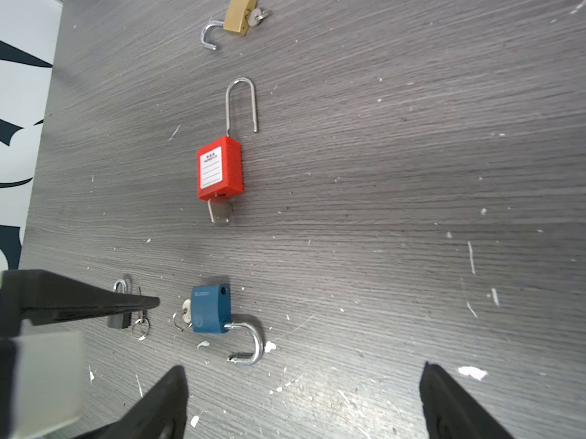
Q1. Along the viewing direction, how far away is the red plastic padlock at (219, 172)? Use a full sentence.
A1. Seen from the camera, the red plastic padlock at (219, 172) lies at a depth of 25.3 cm.

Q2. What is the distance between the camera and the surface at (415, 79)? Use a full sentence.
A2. The camera is separated from the surface at (415, 79) by 18.8 cm.

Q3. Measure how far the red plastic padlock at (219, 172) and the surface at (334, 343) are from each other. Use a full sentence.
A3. distance from the red plastic padlock at (219, 172) to the surface at (334, 343) is roughly 15.8 cm

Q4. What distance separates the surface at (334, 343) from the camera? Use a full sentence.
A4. Relative to the camera, the surface at (334, 343) sits at a depth of 19.8 cm.

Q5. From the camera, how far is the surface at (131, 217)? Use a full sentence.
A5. From the viewpoint of this photo, the surface at (131, 217) is 36.3 cm away.

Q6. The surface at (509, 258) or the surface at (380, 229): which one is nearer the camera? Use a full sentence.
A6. Of the surface at (509, 258) and the surface at (380, 229), nearest the camera position is the surface at (509, 258).

